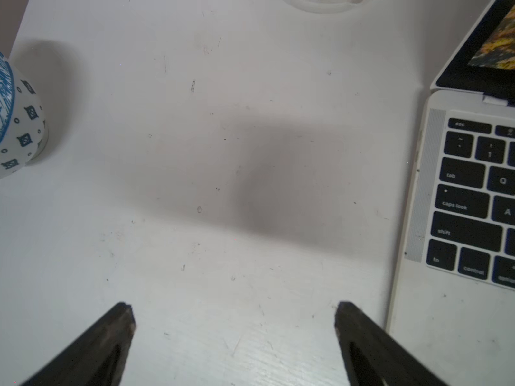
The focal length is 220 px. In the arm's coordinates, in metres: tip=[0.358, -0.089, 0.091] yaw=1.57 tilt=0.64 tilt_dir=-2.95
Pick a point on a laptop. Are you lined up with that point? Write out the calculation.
Laptop: pixel (467, 319)
Where the gripper would land if lowered straight down: (249, 272)
Gap right in the image: about 0.145 m
Gap up in the image: about -0.025 m
Image right, in the arm's axes = (cos(yaw), sin(yaw)) = (cos(1.57), sin(1.57)) = (0.001, 1.000)
Image up, in the arm's axes = (-sin(yaw), cos(yaw)) = (-1.000, 0.001)
Move = gap right * image right + gap up * image up = 0.145 * (0.001, 1.000) + (-0.025) * (-1.000, 0.001) = (0.025, 0.145) m
New position = tip + move = (0.358, -0.089) + (0.025, 0.145) = (0.383, 0.056) m
Length of the move = sqrt(0.025^2 + 0.145^2) = 0.147 m
Lined up (within 0.02 m)? 0.147 >= 0.02, so no
